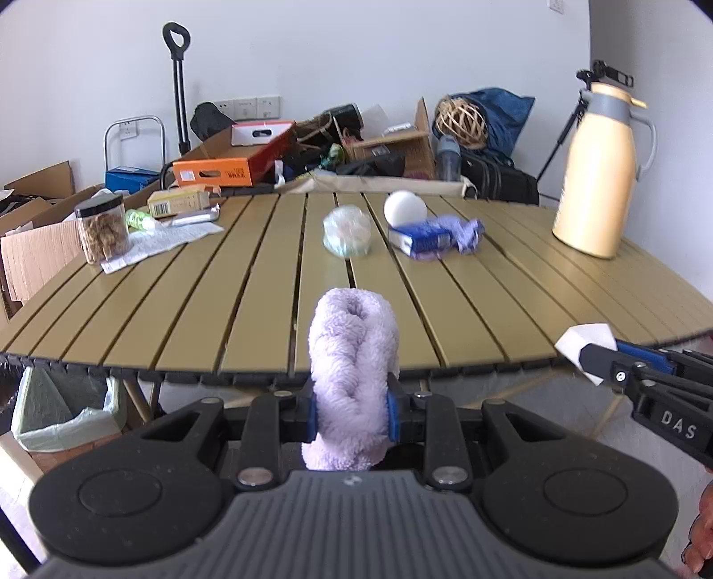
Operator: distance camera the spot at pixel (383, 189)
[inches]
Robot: Roughly 29.6 in from the viewpoint.
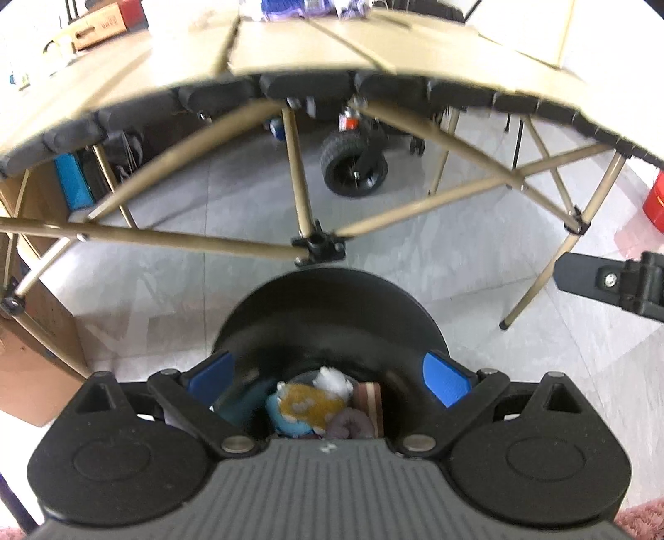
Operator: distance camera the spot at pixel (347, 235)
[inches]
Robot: Roughly 11.5 in from the viewpoint.
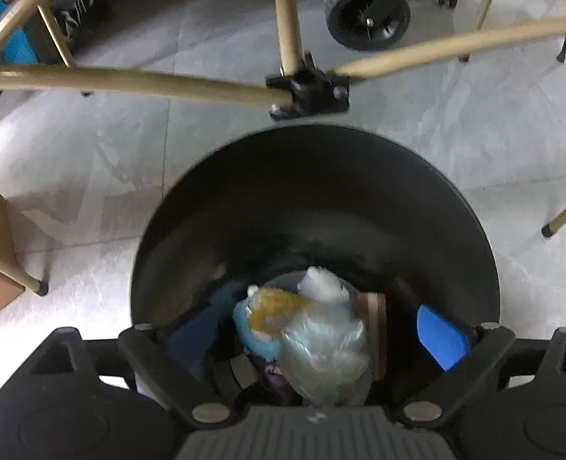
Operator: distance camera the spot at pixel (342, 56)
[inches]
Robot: Roughly 26.2 in from the viewpoint.
